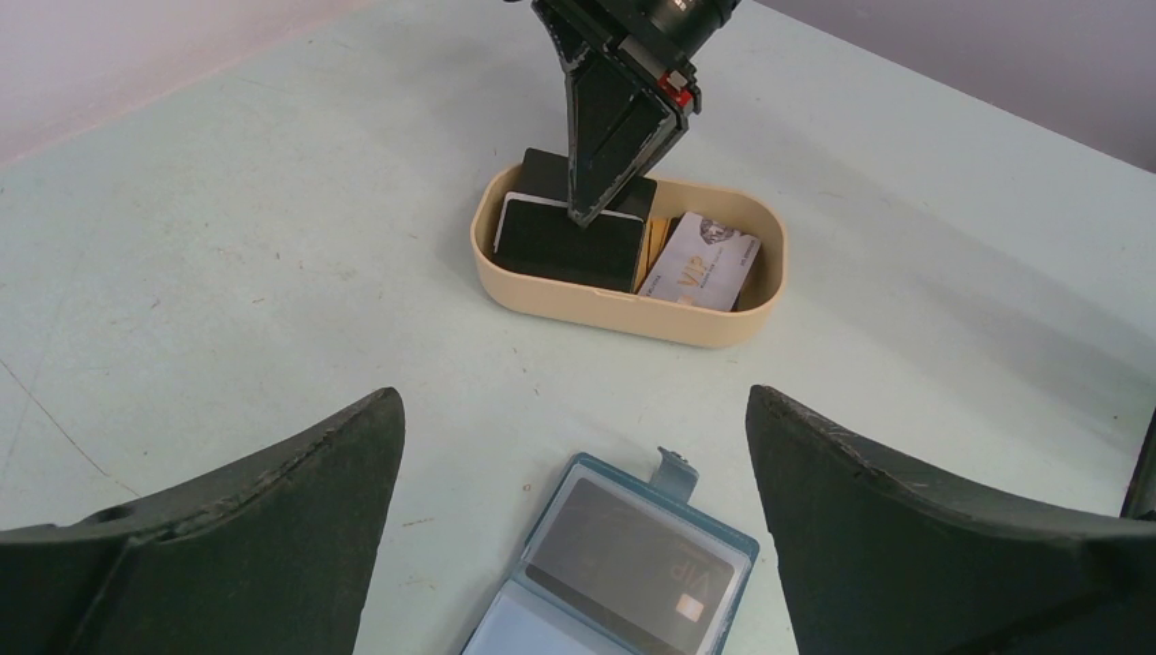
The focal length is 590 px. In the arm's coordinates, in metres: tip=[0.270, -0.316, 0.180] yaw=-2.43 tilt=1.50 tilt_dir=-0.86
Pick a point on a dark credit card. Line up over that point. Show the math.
Dark credit card: at (615, 562)
Spot straight below the gripper: (567, 560)
Error right in the image ≈ 0.024 m
Error up in the image ≈ -0.002 m
Image right, in the arm's axes = (cos(yaw), sin(yaw)) = (cos(-2.43), sin(-2.43)) = (-0.757, -0.653)
Image up, in the arm's axes = (-sin(yaw), cos(yaw)) = (0.653, -0.757)
Move = error right × image right + error up × image up = 0.024 × (-0.757, -0.653) + (-0.002) × (0.653, -0.757) = (-0.019, -0.014) m
Target = tip + move = (0.270, -0.316) + (-0.019, -0.014) = (0.251, -0.330) m
Distance to move = √((-0.019)² + (-0.014)²) = 0.024 m
Lined up to begin with (within 0.02 m)? 0.024 ≥ 0.02, so no
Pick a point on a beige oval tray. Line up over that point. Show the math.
Beige oval tray: at (551, 299)
Spot straight below the gripper: (567, 560)
Error right in the image ≈ -0.010 m
Error up in the image ≈ 0.141 m
Image right, in the arm's axes = (cos(yaw), sin(yaw)) = (cos(-2.43), sin(-2.43)) = (-0.757, -0.653)
Image up, in the arm's axes = (-sin(yaw), cos(yaw)) = (0.653, -0.757)
Move = error right × image right + error up × image up = -0.010 × (-0.757, -0.653) + 0.141 × (0.653, -0.757) = (0.100, -0.100) m
Target = tip + move = (0.270, -0.316) + (0.100, -0.100) = (0.370, -0.416) m
Distance to move = √(0.100² + (-0.100)²) = 0.141 m
Lined up to begin with (within 0.02 m)? 0.141 ≥ 0.02, so no
